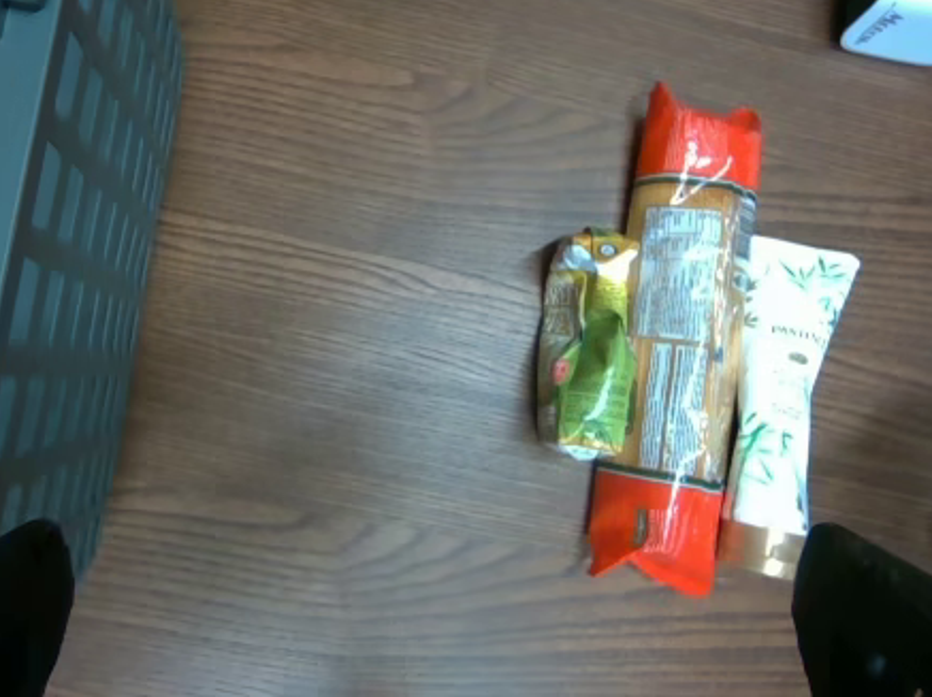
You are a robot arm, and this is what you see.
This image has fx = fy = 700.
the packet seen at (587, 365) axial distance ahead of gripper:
26.8 cm
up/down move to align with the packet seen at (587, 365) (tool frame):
down: 12.5 cm
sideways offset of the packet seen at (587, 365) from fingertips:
right: 9.2 cm
